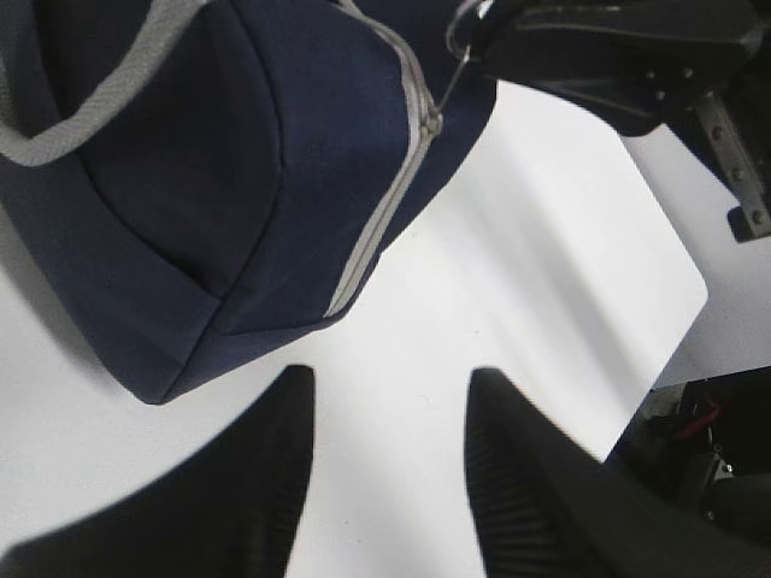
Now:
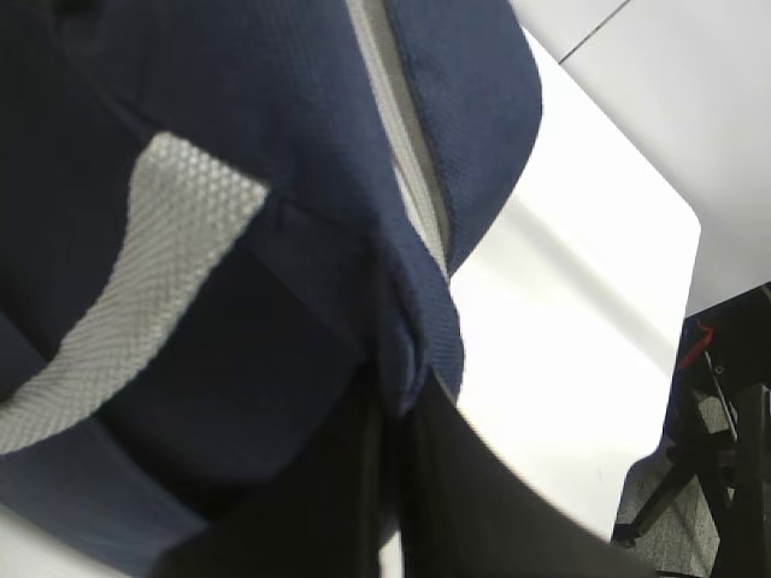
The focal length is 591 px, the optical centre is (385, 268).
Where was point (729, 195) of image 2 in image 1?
[743, 275]
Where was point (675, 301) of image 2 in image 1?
[656, 357]
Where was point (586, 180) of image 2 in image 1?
[601, 228]
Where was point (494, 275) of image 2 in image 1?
[484, 289]
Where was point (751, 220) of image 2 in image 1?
[759, 303]
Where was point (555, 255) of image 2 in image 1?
[548, 287]
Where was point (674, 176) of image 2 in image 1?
[694, 245]
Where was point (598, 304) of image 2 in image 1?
[576, 339]
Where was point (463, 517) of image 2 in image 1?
on the gripper
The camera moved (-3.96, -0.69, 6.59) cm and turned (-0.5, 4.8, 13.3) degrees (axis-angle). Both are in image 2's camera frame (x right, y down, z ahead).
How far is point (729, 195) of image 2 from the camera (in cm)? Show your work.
Same point in image 1: (743, 275)
Lens distortion: small
Corrected for the turn = (743, 275) rotated by (0.5, -4.8, -13.3) degrees = (671, 196)
Shift in x = 671 − 729 = -58 px
Pixels from centre = 671 − 385 = 286 px
Depth = (focal length × move right − pixels from centre × move ahead) ÷ shift = (591 × (-3.96) − 286 × 6.59) ÷ (-58) = (-2340.36 − 1884.74) ÷ (-58) = -4225.1 ÷ (-58) = 72.8 cm
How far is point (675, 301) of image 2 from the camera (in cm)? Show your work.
Same point in image 1: (656, 357)
Lens distortion: small
Corrected for the turn = (656, 357) rotated by (0.5, -4.8, -13.3) degrees = (610, 292)
Shift in x = 610 − 675 = -65 px
Pixels from centre = 610 − 385 = 225 px
Depth = (focal length × move right − pixels from centre × move ahead) ÷ shift = (591 × (-3.96) − 225 × 6.59) ÷ (-65) = (-2340.36 − 1482.75) ÷ (-65) = -3823.11 ÷ (-65) = 58.8 cm
